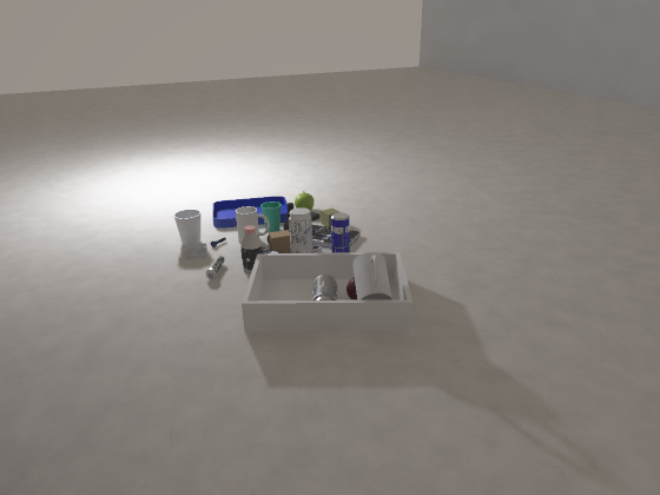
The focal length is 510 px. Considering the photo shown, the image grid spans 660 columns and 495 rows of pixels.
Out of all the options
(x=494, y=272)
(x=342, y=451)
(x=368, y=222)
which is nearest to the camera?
(x=342, y=451)

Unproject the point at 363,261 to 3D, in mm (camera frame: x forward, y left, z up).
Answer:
(1195, -78, -32)

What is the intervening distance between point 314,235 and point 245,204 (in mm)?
412

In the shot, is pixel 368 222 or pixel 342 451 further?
pixel 368 222

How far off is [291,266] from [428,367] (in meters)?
0.489

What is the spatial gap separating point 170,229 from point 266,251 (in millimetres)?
455

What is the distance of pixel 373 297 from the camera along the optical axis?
47.86 inches

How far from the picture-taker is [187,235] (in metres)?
1.595

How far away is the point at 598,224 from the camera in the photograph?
1712 mm

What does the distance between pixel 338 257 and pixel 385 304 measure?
269 mm

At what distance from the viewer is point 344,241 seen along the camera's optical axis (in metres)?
1.468

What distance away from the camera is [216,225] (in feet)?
5.723

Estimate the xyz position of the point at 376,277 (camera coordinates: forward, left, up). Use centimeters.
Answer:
(112.9, -10.2, -6.6)

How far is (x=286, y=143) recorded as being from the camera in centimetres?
285.8

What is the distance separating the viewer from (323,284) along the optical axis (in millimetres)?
1237

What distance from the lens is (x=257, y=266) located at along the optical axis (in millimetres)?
1305

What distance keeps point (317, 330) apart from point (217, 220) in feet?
2.373

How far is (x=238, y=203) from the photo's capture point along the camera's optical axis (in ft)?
6.294

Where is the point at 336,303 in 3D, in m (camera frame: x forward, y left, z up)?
(1.138, -0.014, -0.124)

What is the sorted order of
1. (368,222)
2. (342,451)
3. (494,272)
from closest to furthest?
(342,451) < (494,272) < (368,222)

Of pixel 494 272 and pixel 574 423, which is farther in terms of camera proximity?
pixel 494 272

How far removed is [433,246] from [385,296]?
17.12 inches
